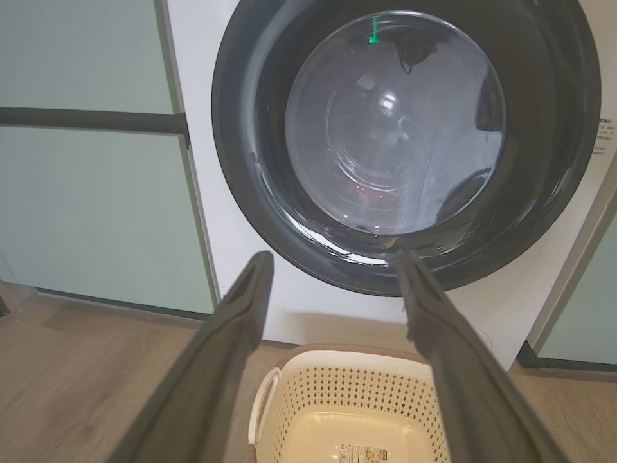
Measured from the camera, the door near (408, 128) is 42.1cm away.
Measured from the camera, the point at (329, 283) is 52.8cm away.
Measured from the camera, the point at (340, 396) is 57.5cm away.
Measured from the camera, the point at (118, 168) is 55.9cm away.
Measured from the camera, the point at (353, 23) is 36.7cm away.
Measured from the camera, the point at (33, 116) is 55.0cm away.
